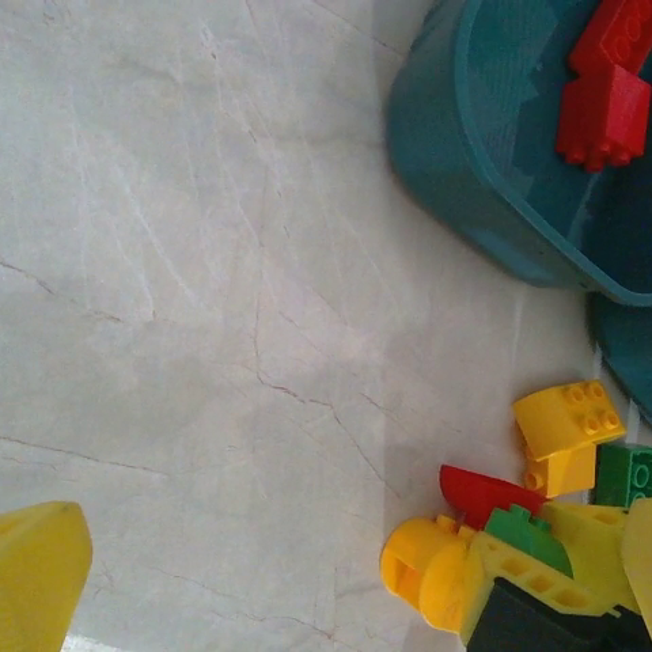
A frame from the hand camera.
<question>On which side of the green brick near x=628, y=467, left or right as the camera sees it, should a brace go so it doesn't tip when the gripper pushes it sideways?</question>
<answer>Right</answer>
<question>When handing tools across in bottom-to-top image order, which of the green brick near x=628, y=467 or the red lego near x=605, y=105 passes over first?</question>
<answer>The green brick</answer>
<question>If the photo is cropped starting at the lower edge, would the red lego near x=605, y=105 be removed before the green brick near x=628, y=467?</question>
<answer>No</answer>
